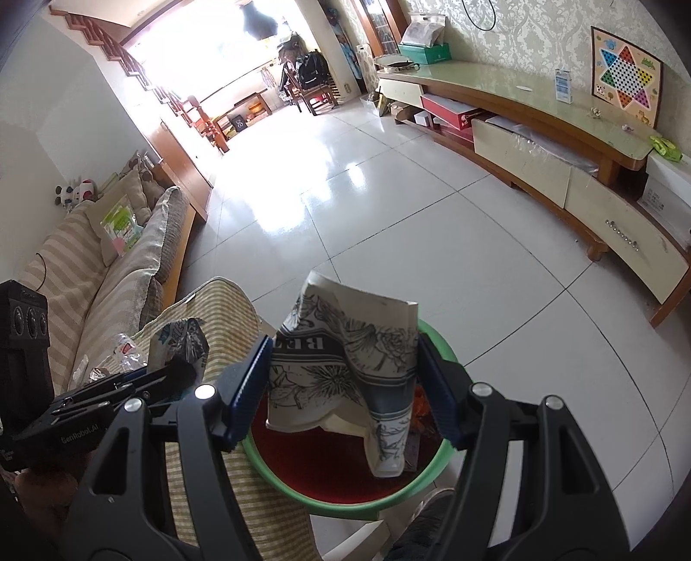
Please tell me whether the spot at pixel (254, 120) or the spot at pixel (365, 331) is farther from the camera.
the spot at pixel (254, 120)
Please tell me whether the spot at pixel (370, 106) or the spot at pixel (333, 203) is farther from the camera.
the spot at pixel (370, 106)
Estimate the camera's range to the spot at pixel (496, 132).
75.3 cm
How far does the camera sit from the spot at pixel (340, 272)?
95.5 cm
Along the viewing direction, how far away is the spot at pixel (143, 285)?
83.2 cm
